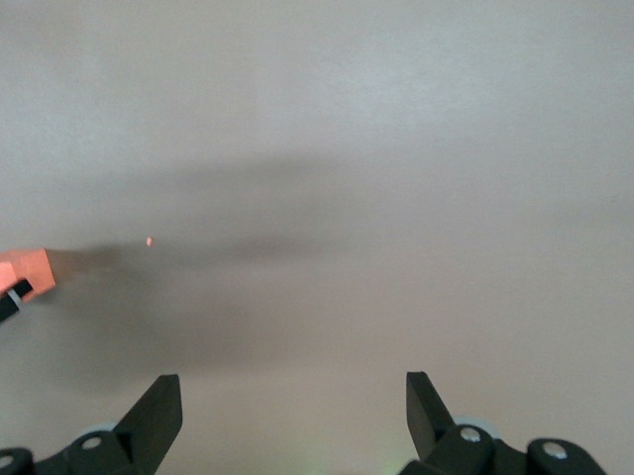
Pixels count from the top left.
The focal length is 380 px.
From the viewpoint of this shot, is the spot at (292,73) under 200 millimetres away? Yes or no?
no
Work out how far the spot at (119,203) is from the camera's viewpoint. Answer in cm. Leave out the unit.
54.9
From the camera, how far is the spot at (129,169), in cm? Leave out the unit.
53.4
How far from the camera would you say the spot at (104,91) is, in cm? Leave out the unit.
50.5
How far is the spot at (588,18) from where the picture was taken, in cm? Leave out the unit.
45.1
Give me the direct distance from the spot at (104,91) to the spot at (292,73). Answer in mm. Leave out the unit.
253
